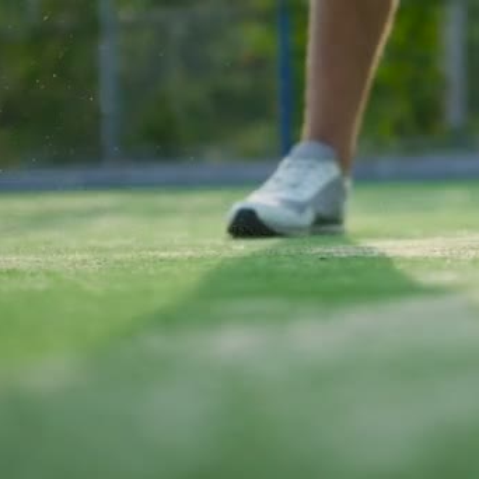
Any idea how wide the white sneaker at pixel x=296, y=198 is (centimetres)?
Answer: 11 cm.
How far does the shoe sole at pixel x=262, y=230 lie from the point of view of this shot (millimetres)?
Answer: 2697 mm.
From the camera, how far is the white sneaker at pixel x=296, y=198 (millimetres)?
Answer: 2776 mm.
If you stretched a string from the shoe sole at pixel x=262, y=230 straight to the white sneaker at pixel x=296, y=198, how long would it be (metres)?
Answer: 0.10 m.
